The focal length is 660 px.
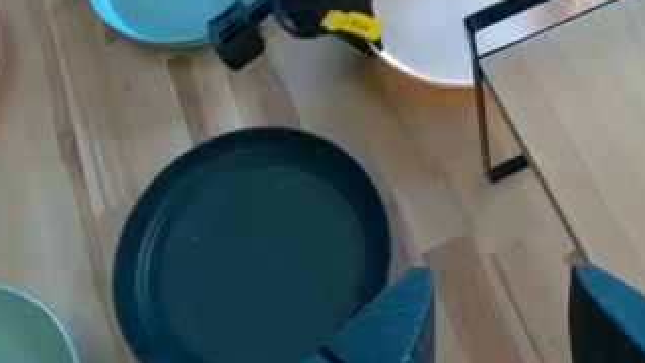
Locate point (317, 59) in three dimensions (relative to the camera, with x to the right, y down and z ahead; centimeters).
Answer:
(-0.1, -10.2, 56.2)

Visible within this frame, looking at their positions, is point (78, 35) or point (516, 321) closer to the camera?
point (516, 321)

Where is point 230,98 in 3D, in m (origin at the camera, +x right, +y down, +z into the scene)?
(-0.072, -0.069, 0.566)

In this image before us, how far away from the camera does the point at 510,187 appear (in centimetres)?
47.9

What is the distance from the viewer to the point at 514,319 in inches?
17.41

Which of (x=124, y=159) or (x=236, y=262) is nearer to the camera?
(x=236, y=262)

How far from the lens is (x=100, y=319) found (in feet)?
1.702

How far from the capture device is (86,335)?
516mm

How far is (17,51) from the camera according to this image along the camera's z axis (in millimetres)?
638

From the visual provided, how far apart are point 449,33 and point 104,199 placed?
307mm

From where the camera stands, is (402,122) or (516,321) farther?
(402,122)

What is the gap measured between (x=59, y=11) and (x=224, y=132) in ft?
0.699

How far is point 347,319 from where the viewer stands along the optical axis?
0.461 meters

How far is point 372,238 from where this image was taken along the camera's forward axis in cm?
47.2

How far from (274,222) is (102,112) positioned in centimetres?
19.1

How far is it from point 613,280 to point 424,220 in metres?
0.397

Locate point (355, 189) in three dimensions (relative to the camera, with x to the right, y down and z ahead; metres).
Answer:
(0.027, 0.006, 0.486)

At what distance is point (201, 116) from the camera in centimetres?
56.7

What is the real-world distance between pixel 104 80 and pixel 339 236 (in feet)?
0.856

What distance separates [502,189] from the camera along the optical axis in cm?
48.0

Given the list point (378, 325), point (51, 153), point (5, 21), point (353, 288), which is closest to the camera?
point (378, 325)

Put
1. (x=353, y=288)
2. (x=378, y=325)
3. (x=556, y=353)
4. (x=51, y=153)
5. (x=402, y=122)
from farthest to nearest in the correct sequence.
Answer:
(x=51, y=153)
(x=402, y=122)
(x=353, y=288)
(x=556, y=353)
(x=378, y=325)

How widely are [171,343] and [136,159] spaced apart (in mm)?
162
